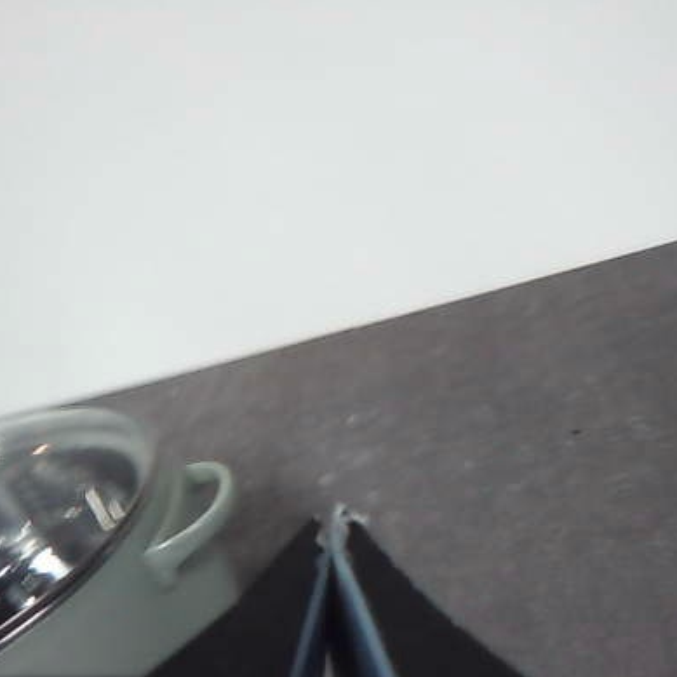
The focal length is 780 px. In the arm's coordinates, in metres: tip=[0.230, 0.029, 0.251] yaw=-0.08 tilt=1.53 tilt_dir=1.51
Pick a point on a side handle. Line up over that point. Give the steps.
Side handle: at (190, 514)
Where the gripper would land: below the image
Error right in the image ≈ -0.111 m
Error up in the image ≈ 0.220 m
Image right, in the arm's axes = (cos(yaw), sin(yaw)) = (cos(-0.08), sin(-0.08)) = (0.997, -0.080)
Image up, in the arm's axes = (-sin(yaw), cos(yaw)) = (0.080, 0.997)
Move = error right × image right + error up × image up = -0.111 × (0.997, -0.080) + 0.220 × (0.080, 0.997) = (-0.093, 0.228) m
New position = tip + move = (0.230, 0.029) + (-0.093, 0.228) = (0.137, 0.257) m
Length of the move = √((-0.093)² + 0.228²) = 0.246 m
Lined up before moving (within 0.02 m)? 0.246 ≥ 0.02, so no
